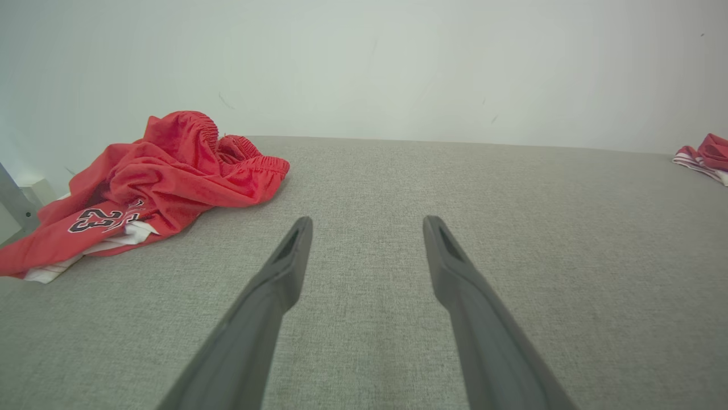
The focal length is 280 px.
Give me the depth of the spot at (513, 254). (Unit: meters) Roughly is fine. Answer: 0.23 meters
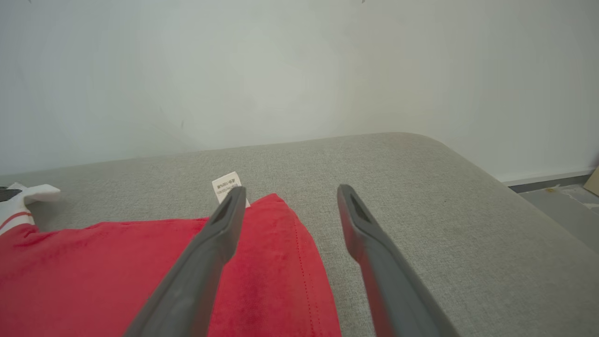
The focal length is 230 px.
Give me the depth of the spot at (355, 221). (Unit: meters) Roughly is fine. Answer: 0.08 meters
